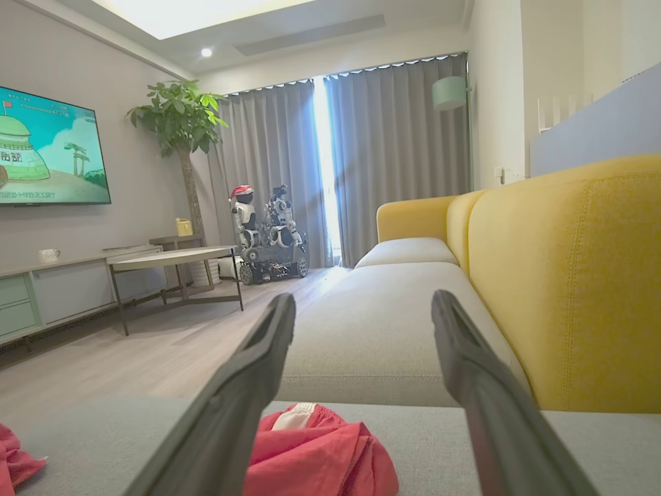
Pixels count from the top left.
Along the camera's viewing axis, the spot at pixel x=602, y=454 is 0.9 ft out.
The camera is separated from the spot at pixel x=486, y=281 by 3.4 ft.
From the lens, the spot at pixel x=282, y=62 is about 13.0 ft away.
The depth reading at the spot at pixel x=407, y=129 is 12.0 ft.
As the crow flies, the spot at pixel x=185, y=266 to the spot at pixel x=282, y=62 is 8.1 ft.
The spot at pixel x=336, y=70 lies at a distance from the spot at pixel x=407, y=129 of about 3.3 ft.
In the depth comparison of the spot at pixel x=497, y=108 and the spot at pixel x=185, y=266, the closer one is the spot at pixel x=497, y=108.
